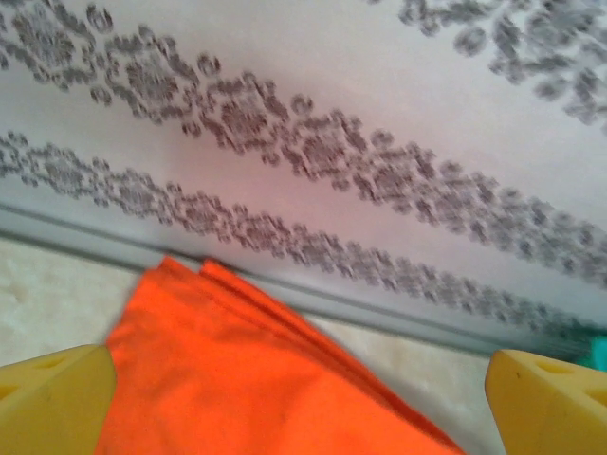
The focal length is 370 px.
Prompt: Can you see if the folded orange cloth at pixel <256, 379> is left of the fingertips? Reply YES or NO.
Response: YES

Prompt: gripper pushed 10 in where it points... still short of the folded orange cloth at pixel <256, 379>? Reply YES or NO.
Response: NO

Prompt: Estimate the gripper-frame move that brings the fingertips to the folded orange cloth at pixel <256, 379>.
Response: 1.6 in to the left; 8.1 in down; 7.2 in forward

